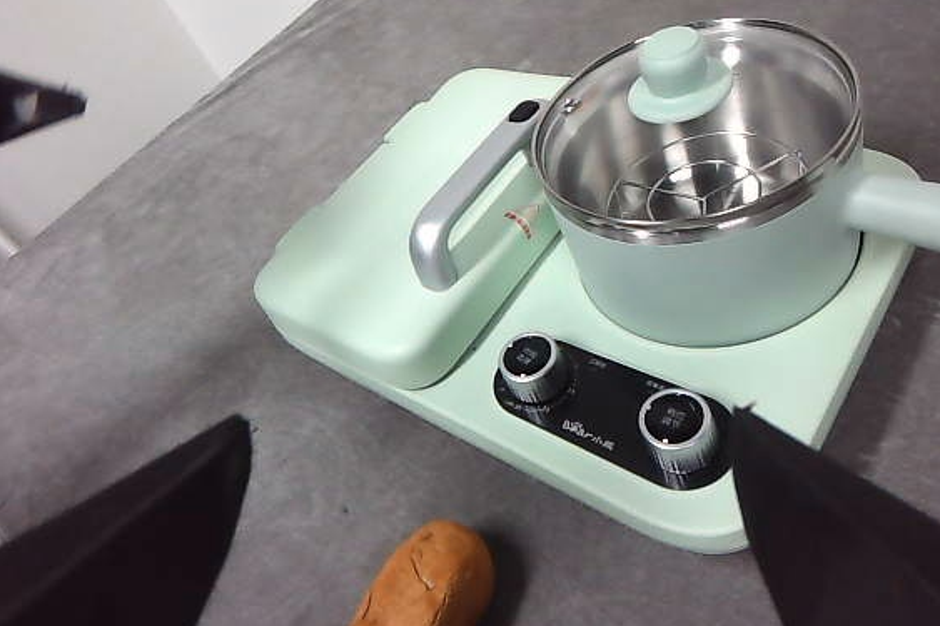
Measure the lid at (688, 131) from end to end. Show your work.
Actual span ≈ 15.1 cm
Edge pixels: (538, 172), (856, 87)
Span in pixels = √((856 - 538)² + (172 - 87)²) = 329 px
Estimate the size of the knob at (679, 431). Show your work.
Actual span ≈ 3.7 cm
Edge pixels: (664, 391), (694, 470)
Span in pixels = √((694 - 664)² + (470 - 391)²) = 85 px
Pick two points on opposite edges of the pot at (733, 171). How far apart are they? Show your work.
Actual span ≈ 15.5 cm
Edge pixels: (655, 33), (744, 341)
Span in pixels = √((744 - 655)² + (341 - 33)²) = 321 px
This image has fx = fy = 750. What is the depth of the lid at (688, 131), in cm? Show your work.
Distance from the camera = focal length × actual span / span in pixels = 750 × 15.1 / 329 = 34.4 cm
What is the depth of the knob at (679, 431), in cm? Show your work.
Distance from the camera = focal length × actual span / span in pixels = 750 × 3.7 / 85 = 32.6 cm
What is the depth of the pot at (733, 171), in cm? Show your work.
Distance from the camera = focal length × actual span / span in pixels = 750 × 15.5 / 321 = 36.2 cm
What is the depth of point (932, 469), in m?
0.359
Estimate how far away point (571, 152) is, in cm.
39.3
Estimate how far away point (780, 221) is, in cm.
32.6
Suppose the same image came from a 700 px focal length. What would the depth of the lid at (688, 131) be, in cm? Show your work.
Distance from the camera = focal length × actual span / span in pixels = 700 × 15.1 / 329 = 32.1 cm
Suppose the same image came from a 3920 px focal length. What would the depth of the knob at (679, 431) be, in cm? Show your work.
Distance from the camera = focal length × actual span / span in pixels = 3920 × 3.7 / 85 = 170.6 cm
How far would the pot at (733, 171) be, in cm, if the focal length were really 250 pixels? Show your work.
Distance from the camera = focal length × actual span / span in pixels = 250 × 15.5 / 321 = 12.1 cm
